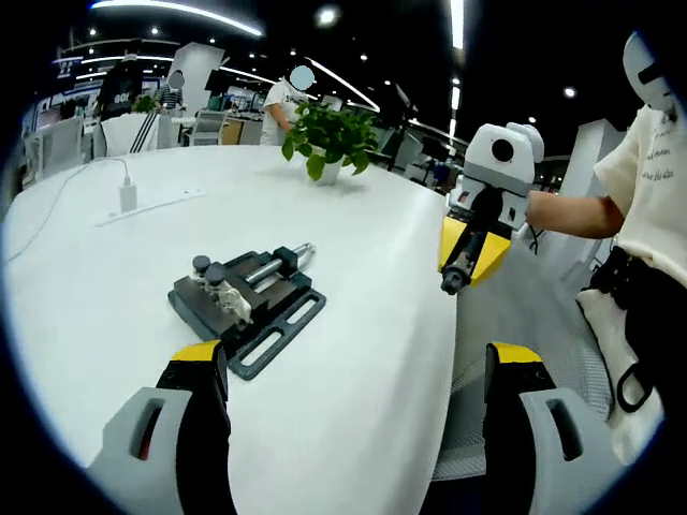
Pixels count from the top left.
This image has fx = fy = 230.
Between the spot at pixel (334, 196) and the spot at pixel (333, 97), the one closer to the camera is the spot at pixel (334, 196).
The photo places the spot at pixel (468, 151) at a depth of 19.4 centimeters.
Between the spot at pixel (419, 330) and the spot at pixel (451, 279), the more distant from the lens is the spot at pixel (419, 330).
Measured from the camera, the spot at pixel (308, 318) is 24.2 centimeters away.
